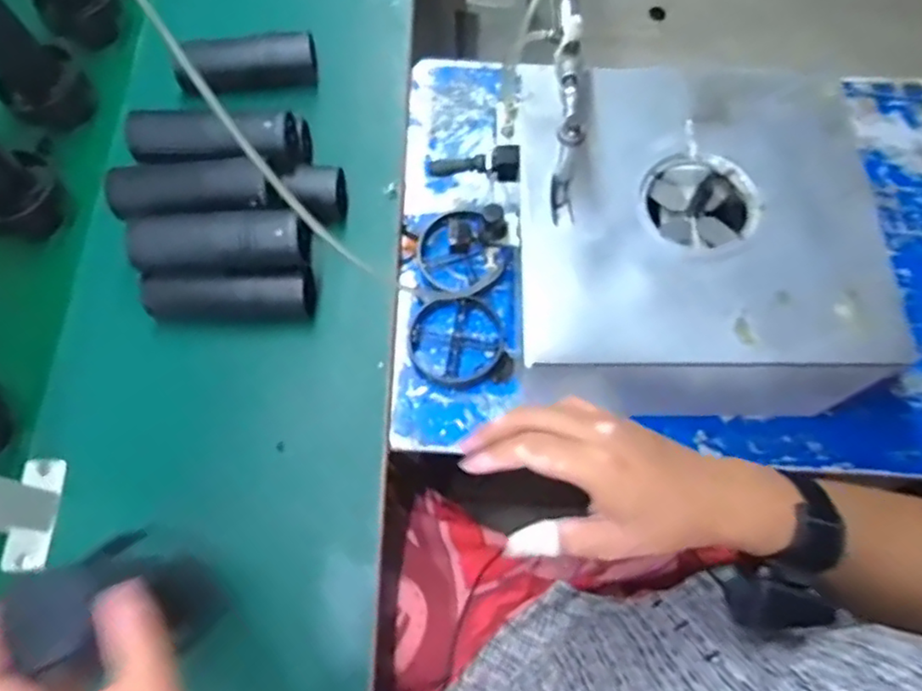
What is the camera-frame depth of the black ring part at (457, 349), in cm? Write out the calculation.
Edges: (408, 343), (506, 344)
True size parallel to the image plane ~ 10.2 cm
Apparent size = sqrt((506 - 408)**2 + (344 - 343)**2) = 98 px
Focal length ~ 640 px
Distance from the camera = focal length * true size / apparent size = 640 * 10.2 / 98 = 66.6 cm
